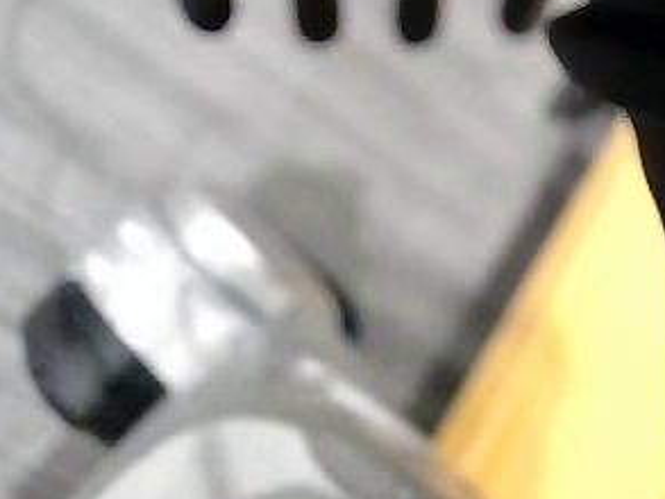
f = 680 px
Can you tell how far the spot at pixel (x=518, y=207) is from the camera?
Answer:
roughly 64.9 cm
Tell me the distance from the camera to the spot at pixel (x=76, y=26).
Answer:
roughly 53.3 cm
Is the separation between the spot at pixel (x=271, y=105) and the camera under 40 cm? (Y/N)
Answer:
N
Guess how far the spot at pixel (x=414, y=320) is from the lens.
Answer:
roughly 61.9 cm
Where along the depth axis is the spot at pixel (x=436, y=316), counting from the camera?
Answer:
roughly 62.6 cm
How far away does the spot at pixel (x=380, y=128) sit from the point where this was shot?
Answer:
roughly 60.2 cm
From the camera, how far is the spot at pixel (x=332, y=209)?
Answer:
roughly 59.2 cm
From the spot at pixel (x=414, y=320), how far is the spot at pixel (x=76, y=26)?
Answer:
roughly 37.7 cm
